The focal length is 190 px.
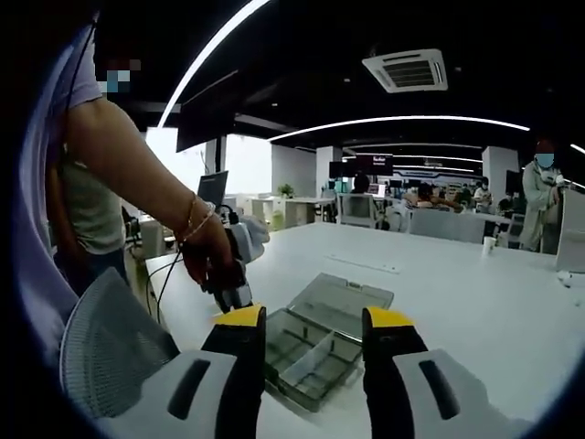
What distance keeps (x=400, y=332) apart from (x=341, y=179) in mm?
4164

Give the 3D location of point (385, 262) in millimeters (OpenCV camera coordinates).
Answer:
(286, 145, 657)

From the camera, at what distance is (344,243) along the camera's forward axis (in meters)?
0.901

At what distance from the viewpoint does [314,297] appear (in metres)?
0.350

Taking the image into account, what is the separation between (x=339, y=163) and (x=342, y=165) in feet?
0.245

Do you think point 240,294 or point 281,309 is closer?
point 240,294

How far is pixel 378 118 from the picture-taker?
10.803 ft

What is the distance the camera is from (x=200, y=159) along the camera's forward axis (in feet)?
12.077

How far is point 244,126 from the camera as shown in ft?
14.589

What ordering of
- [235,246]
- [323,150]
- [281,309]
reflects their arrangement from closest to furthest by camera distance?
[235,246], [281,309], [323,150]

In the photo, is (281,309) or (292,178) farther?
(292,178)

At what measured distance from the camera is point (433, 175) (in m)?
4.890

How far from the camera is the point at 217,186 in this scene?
926 millimetres

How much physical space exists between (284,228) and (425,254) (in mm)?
3648

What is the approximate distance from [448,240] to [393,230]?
1713 mm

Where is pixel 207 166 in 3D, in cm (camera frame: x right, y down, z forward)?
(-229.0, -128.1, 388.0)

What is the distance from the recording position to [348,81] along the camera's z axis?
7.577 ft
